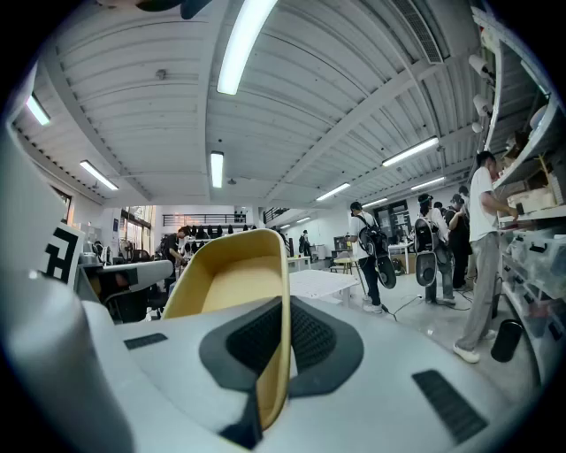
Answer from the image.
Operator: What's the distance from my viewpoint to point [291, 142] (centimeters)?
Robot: 222.2 cm or so.
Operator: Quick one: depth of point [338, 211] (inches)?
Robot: Roughly 214.0 in from the viewpoint.
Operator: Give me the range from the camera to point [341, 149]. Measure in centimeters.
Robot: The camera is 242.8 cm from point [341, 149].
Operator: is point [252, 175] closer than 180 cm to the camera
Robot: no
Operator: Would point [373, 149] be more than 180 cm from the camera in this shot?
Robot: yes
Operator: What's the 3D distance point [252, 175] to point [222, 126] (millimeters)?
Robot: Just about 1625 mm.
